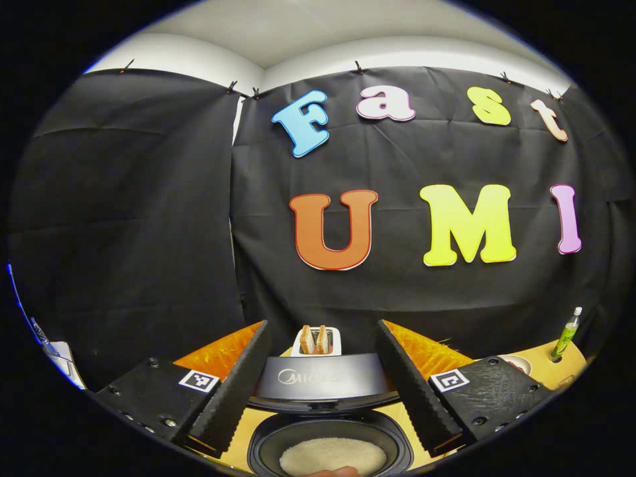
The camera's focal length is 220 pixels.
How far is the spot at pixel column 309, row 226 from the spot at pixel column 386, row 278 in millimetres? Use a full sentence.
The distance separating the spot at pixel column 309, row 226 and the spot at pixel column 386, row 278 is roughly 329 mm.
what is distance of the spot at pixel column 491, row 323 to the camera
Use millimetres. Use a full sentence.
The camera depth at the spot at pixel column 491, row 323 is 486 mm.
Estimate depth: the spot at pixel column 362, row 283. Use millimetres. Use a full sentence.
In camera coordinates, the spot at pixel column 362, row 283 has a depth of 667 mm.
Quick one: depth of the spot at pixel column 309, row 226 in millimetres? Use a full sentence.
Relative to the camera, the spot at pixel column 309, row 226 sits at a depth of 732 mm.
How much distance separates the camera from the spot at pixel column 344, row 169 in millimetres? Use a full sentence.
In this image, the depth of the spot at pixel column 344, row 169 is roughly 704 mm.
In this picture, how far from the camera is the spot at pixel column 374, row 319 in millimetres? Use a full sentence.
Seen from the camera, the spot at pixel column 374, row 319 lies at a depth of 646 mm.
